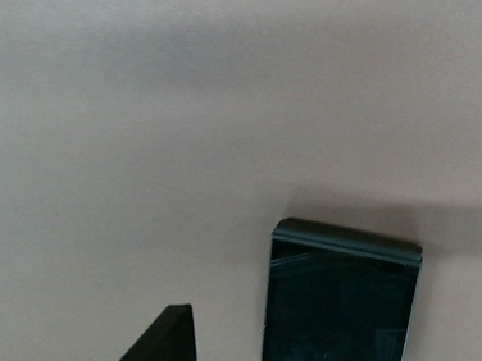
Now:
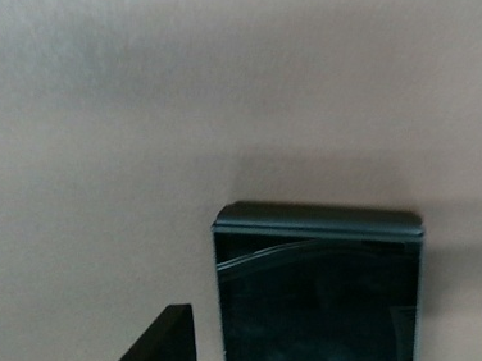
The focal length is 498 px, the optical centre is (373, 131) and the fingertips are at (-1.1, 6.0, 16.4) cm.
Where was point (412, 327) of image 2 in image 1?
[404, 327]
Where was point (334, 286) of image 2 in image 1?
[352, 289]
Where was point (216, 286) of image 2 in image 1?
[267, 277]
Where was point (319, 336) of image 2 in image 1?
[336, 324]
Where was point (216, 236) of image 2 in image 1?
[273, 241]
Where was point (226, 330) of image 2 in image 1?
[268, 311]
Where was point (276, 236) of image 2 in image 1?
[316, 247]
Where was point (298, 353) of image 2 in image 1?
[318, 336]
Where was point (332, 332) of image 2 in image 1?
[345, 323]
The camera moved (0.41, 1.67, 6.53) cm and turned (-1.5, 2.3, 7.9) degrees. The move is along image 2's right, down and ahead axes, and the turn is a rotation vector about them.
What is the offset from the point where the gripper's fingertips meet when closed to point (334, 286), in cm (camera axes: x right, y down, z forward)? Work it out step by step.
Match in image 1: (352, 289)
Lens distortion: small
Corrected for the turn = (352, 289) rotated by (1.5, -2.3, -7.9) degrees = (353, 278)
Parallax in x = 353 − 334 = 19 px
Pixels from centre = 353 − 373 = -20 px
Depth = (focal length × move right − pixels from centre × move ahead) / parallax = (498 × 0.41 − (-20) × 6.53) / 19 = (204.18 − (-130.6)) / 19 = 334.78 / 19 = 17.6 cm
Right of the camera = (x − centre x) × depth / focal length = (334 − 373) × 17.6 / 498 = -1.4 cm
Down from the camera = (y − centre y) × depth / focal length = (286 − 131) × 17.6 / 498 = 5.5 cm
Offset = (right, down, depth) − fingertips = (-1.4, 5.5, 17.6) − (-1.1, 6.0, 16.4) = (-0.3, -0.5, 1.2) cm
Between the fingers? maybe
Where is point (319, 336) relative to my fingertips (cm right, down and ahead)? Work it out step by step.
Match in image 1: (336, 324)
Lens distortion: small
Corrected for the turn = (336, 324) rotated by (1.5, -2.3, -7.9) degrees = (342, 314)
Parallax in x = 342 − 319 = 23 px
Pixels from centre = 342 − 373 = -31 px
Depth = (focal length × move right − pixels from centre × move ahead) / parallax = (498 × 0.41 − (-31) × 6.53) / 23 = (204.18 − (-202.43)) / 23 = 406.61 / 23 = 17.7 cm
Right of the camera = (x − centre x) × depth / focal length = (319 − 373) × 17.7 / 498 = -1.9 cm
Down from the camera = (y − centre y) × depth / focal length = (336 − 131) × 17.7 / 498 = 7.3 cm
Offset = (right, down, depth) − fingertips = (-1.9, 7.3, 17.7) − (-1.1, 6.0, 16.4) = (-0.8, 1.3, 1.3) cm
Between the fingers? maybe
